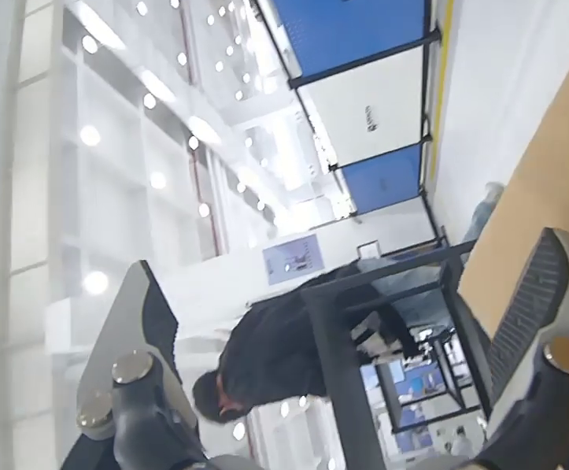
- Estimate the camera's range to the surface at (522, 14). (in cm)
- 144.2 cm.
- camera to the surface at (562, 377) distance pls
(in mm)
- 64 mm or so.
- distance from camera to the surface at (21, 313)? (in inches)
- I'd estimate 137.4 in.
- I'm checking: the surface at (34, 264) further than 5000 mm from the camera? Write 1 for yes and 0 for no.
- 0
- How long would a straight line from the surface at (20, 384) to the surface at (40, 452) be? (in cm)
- approx 54.6 cm
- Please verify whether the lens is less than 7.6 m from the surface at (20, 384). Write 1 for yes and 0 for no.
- 1
